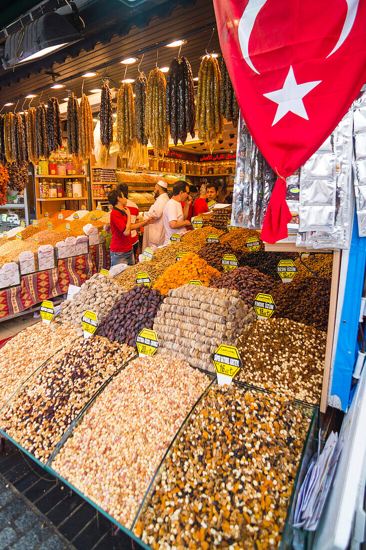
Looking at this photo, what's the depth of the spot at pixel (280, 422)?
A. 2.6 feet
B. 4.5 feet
B
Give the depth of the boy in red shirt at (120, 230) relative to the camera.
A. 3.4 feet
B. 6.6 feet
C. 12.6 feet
C
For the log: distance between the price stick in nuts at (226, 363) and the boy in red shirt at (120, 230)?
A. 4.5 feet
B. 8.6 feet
B
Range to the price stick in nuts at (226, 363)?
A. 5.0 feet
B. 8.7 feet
A
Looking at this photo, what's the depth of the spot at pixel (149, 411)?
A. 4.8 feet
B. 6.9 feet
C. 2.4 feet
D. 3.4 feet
A
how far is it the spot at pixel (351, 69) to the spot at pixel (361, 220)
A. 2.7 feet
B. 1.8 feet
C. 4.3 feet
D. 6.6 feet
B
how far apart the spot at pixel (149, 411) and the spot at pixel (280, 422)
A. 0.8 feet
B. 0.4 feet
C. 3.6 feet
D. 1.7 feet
D
